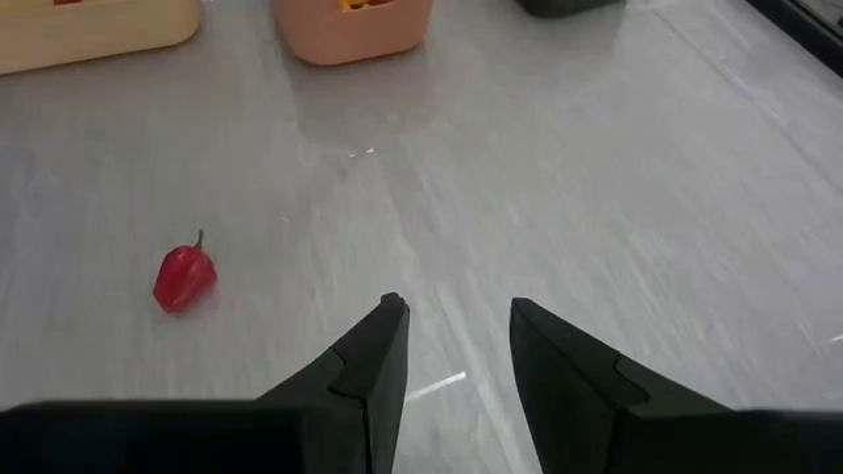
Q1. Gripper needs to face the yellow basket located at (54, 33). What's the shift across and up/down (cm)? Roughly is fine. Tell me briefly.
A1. Move 29cm to the left and 9cm up to align with the yellow basket located at (54, 33).

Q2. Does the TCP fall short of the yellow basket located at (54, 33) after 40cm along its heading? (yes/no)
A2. no

